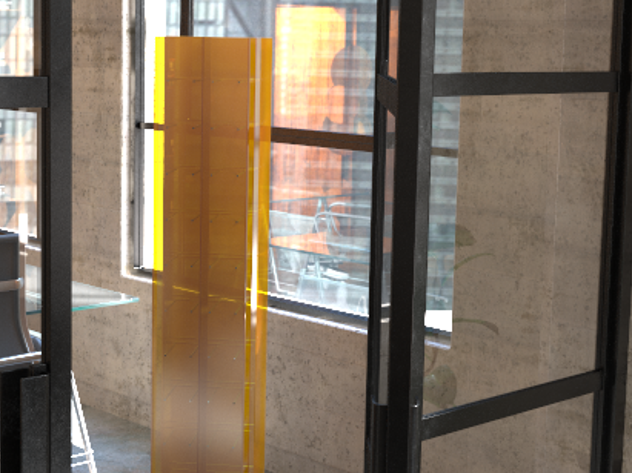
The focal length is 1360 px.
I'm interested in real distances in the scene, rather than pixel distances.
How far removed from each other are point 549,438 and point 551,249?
0.47 metres

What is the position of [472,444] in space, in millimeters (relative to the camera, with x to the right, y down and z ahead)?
(360, 479, 3165)

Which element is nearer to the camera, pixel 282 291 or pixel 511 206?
pixel 511 206

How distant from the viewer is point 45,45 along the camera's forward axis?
7.27 feet

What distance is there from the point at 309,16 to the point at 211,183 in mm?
1159

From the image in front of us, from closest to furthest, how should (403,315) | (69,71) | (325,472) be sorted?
(403,315) < (69,71) < (325,472)

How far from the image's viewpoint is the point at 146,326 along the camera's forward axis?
568 cm

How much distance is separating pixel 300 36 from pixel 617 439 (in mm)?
2092

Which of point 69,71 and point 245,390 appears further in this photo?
point 245,390

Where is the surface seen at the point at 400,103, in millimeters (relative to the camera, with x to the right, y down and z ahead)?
(124, -197, 2016)

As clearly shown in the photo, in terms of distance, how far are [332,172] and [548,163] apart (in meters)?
1.76

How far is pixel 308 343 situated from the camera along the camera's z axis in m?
5.00

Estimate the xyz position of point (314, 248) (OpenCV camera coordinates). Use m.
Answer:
(-0.01, 0.04, 5.03)

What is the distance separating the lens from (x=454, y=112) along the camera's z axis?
2.98 meters

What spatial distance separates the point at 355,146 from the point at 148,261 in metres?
1.33

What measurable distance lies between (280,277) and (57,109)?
9.78 feet

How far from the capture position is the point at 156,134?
402cm

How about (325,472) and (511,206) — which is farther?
(325,472)

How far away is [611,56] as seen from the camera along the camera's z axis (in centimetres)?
337

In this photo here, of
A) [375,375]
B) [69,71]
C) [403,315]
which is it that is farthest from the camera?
[375,375]

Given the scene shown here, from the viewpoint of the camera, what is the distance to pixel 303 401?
5041 millimetres

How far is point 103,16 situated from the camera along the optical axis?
5714mm

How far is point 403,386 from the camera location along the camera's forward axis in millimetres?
2077
